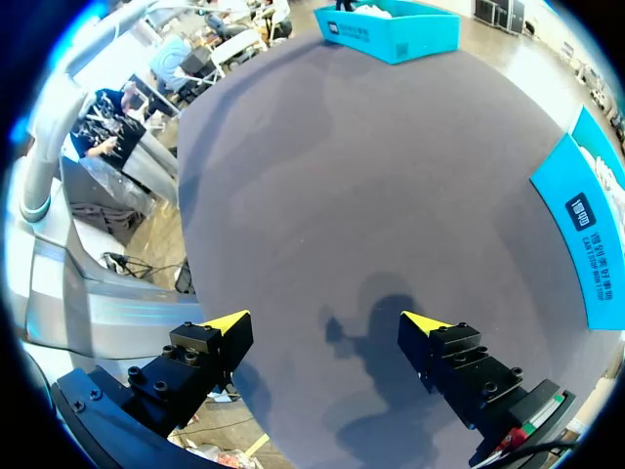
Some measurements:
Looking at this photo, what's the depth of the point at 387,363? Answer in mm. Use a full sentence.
Along the camera's viewing axis, the point at 387,363 is 229 millimetres out.
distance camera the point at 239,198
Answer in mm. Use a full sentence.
Looking through the camera, the point at 239,198 is about 360 millimetres away.
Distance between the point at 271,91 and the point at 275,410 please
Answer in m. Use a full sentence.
From the point at 271,91 to the point at 275,410 it is 0.714 metres.
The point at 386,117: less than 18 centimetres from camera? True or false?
False.
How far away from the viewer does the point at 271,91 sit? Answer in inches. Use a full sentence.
In camera coordinates, the point at 271,91 has a depth of 17.2 inches.
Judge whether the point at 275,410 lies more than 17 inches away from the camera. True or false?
False.
